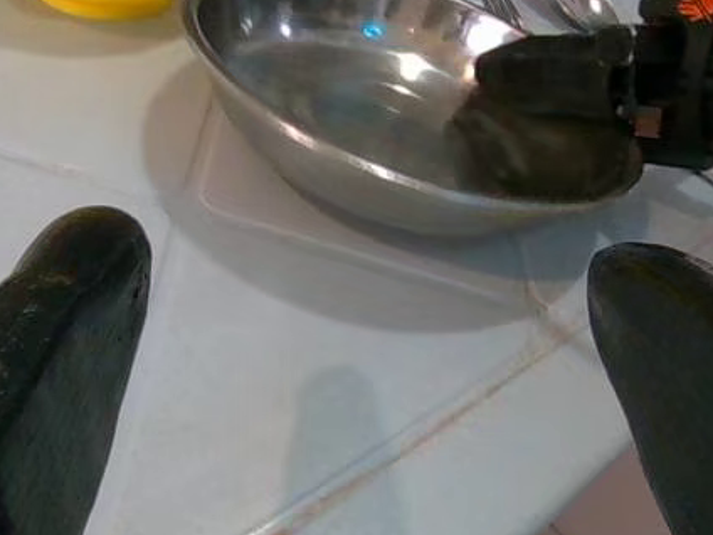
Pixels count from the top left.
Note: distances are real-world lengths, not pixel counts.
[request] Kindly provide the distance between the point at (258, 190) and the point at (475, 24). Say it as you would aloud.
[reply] thirteen centimetres
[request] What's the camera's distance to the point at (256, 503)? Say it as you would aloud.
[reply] sixteen centimetres
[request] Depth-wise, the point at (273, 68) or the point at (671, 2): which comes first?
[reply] the point at (671, 2)
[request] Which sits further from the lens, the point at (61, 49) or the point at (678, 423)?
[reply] the point at (61, 49)
